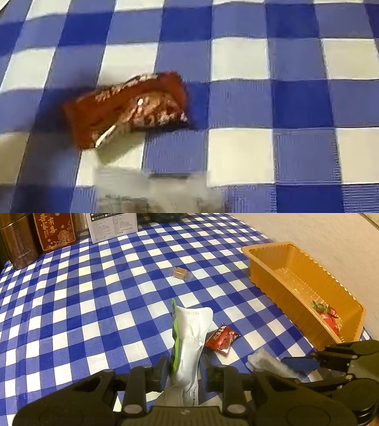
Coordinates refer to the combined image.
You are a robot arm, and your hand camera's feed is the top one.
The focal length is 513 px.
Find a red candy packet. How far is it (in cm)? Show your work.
Pixel: (127, 107)
Edge pixels: (67, 126), (185, 93)
Size in pixels = √((185 - 67)² + (126 - 93)²) = 123 px
True size ≈ 5.5 cm
Distance = focal length · true size / size in pixels = 513 · 5.5 / 123 = 22.9 cm
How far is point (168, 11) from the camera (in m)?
0.275
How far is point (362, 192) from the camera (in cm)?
19.5
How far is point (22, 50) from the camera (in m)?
0.273
